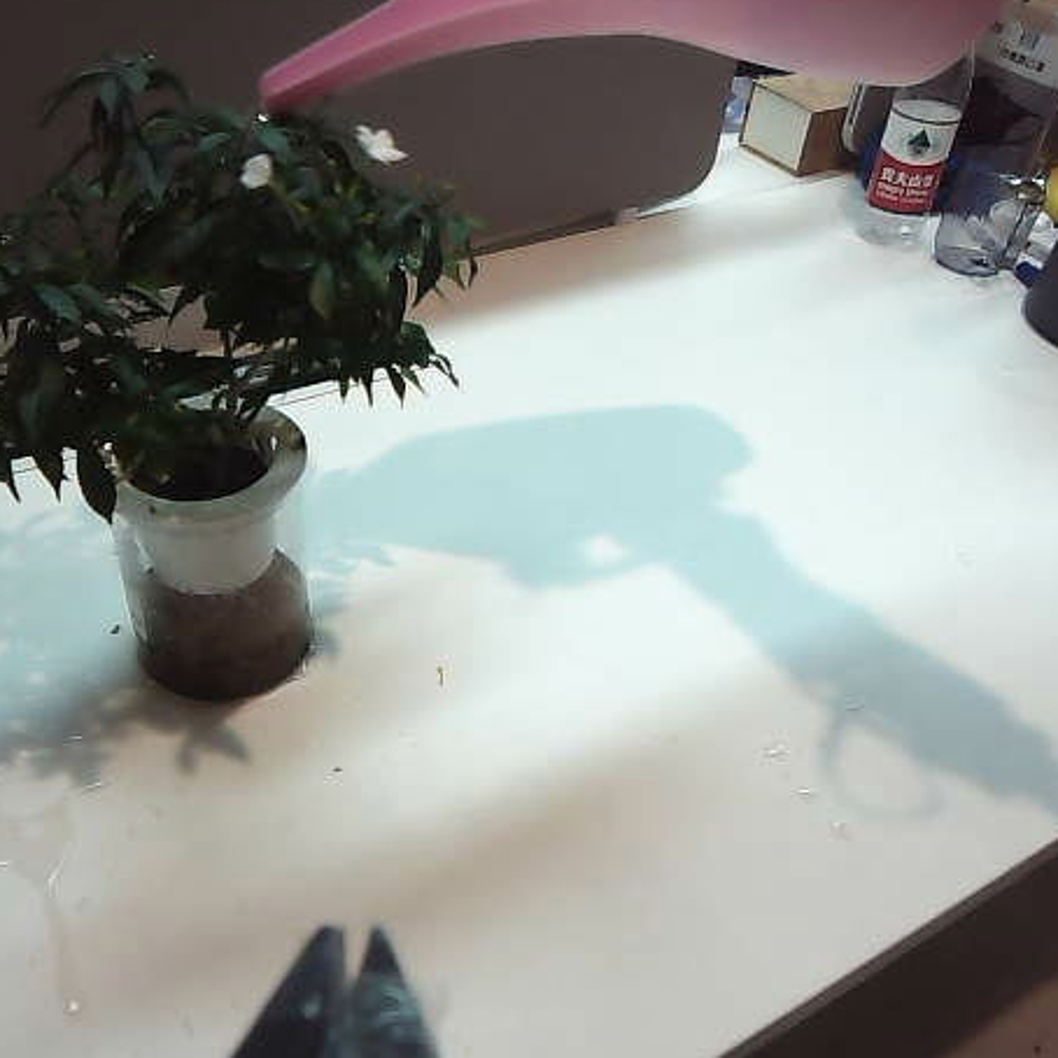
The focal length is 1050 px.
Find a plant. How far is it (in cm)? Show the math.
Location: (252, 222)
Edges: (93, 508), (220, 111)
Span in pixels = √((220 − 93)² + (508 − 111)²) = 417 px
True span ≈ 16.7 cm
Depth = focal length × true span / span in pixels = 1050 × 16.7 / 417 = 42.1 cm
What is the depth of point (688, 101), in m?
1.050
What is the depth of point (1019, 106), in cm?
120.7
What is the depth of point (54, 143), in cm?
75.9
